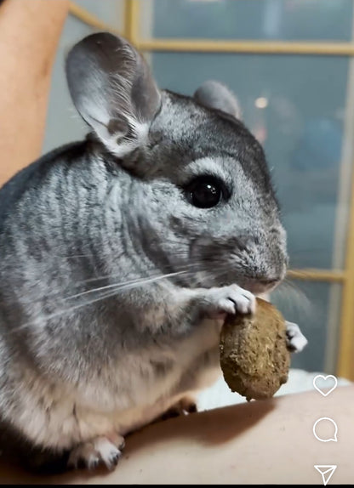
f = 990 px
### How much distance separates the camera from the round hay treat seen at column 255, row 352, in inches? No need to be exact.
Approximately 16 in.

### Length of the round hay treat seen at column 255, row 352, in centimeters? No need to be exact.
Approximately 4 cm.

